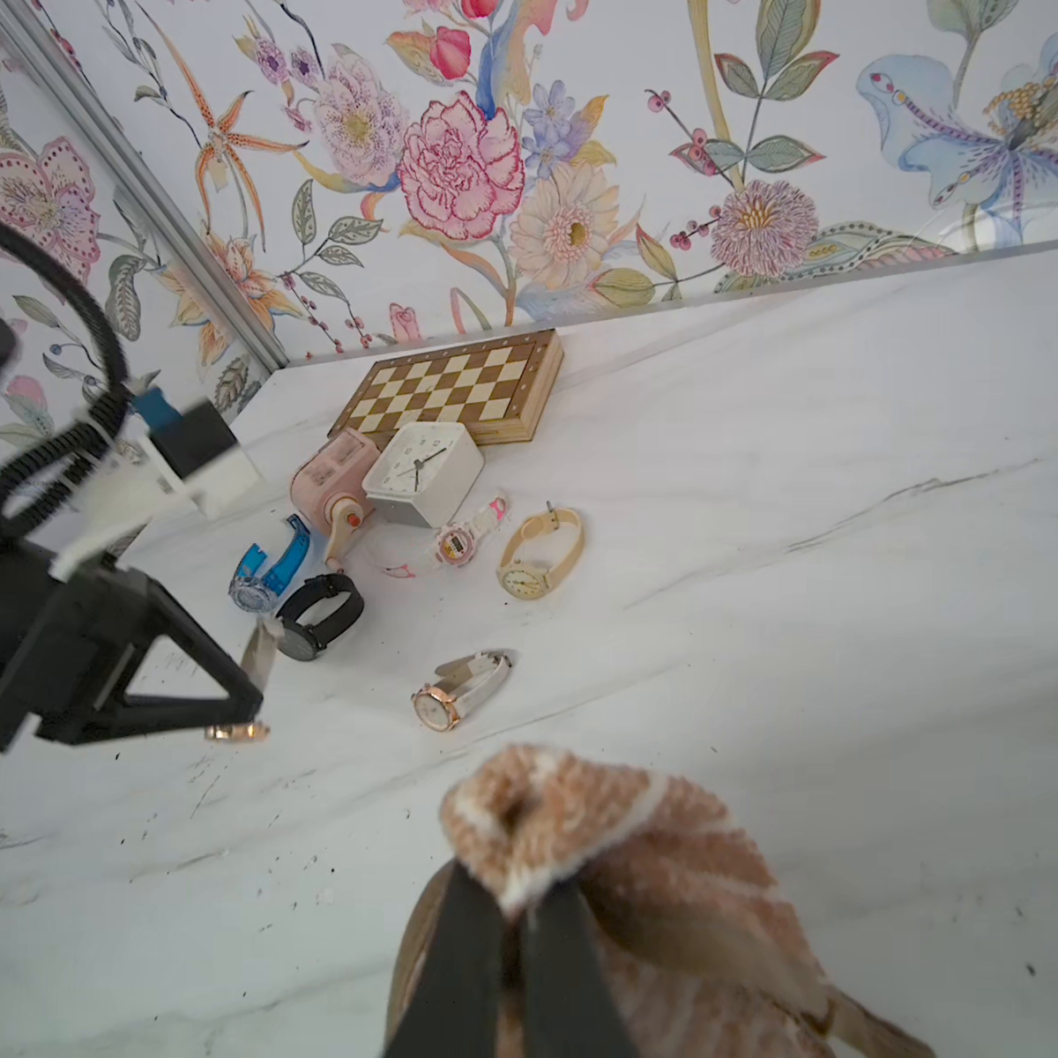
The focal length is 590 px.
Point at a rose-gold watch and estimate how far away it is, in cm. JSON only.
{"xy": [445, 699], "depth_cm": 37.3}
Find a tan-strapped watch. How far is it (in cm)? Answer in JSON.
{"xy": [527, 578], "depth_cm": 41.3}
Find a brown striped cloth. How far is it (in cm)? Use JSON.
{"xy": [668, 850], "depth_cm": 8.6}
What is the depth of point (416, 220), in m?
0.69
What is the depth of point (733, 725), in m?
0.31
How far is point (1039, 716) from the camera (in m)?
0.26
